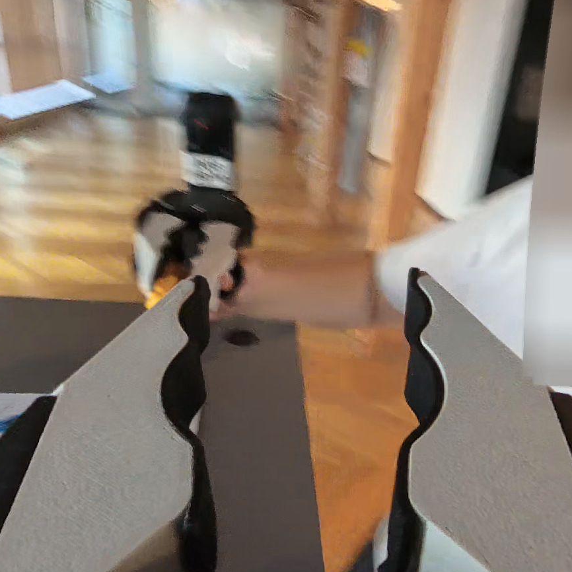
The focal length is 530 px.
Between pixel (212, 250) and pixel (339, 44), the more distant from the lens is pixel (339, 44).
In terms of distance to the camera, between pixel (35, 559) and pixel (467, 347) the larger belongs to pixel (467, 347).
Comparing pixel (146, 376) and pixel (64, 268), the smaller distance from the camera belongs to pixel (146, 376).
